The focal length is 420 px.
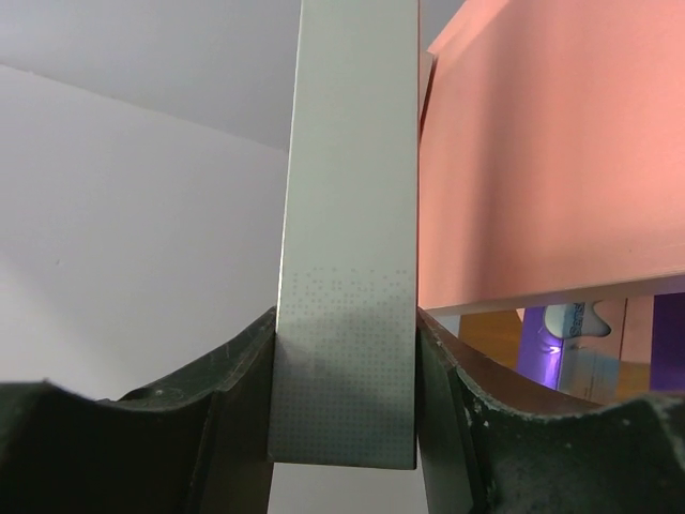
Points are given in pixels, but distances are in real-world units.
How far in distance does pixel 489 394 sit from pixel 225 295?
680mm

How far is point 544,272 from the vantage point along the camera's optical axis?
13.3cm

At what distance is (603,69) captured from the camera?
128 mm

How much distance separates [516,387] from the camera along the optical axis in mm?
77

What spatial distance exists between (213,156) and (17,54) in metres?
0.311

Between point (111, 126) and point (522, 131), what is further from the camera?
point (111, 126)

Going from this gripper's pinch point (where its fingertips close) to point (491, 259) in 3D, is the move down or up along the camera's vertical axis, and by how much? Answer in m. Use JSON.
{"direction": "up", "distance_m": 0.019}

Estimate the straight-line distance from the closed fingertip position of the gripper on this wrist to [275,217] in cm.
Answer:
62.6

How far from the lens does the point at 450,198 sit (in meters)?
0.203

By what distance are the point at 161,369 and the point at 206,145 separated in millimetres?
383

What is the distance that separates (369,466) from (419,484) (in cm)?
75.4

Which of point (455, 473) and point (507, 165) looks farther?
point (507, 165)

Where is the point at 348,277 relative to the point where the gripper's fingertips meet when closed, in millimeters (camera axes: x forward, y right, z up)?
(-29, 1, 14)

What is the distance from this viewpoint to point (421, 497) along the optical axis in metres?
0.766

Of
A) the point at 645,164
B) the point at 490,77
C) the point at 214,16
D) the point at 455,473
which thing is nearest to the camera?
the point at 455,473

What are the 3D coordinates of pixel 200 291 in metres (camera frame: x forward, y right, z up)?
(0.697, -0.249, -0.047)

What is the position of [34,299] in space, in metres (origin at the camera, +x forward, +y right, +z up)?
(0.620, -0.472, -0.053)

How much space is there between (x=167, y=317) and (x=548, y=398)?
2.273 feet

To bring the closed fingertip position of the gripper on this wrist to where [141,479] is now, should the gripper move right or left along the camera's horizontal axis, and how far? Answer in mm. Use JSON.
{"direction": "left", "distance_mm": 25}

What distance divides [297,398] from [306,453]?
0.014 meters

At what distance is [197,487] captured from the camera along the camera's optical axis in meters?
0.065

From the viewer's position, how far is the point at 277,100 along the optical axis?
0.619 m

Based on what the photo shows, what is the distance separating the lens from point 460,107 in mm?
214

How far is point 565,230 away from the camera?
0.419 ft

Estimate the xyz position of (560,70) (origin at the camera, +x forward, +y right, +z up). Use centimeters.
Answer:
(14.7, 7.4, 6.8)

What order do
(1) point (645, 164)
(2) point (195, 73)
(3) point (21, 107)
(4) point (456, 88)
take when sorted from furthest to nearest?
(3) point (21, 107), (2) point (195, 73), (4) point (456, 88), (1) point (645, 164)

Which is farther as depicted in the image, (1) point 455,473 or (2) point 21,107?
(2) point 21,107
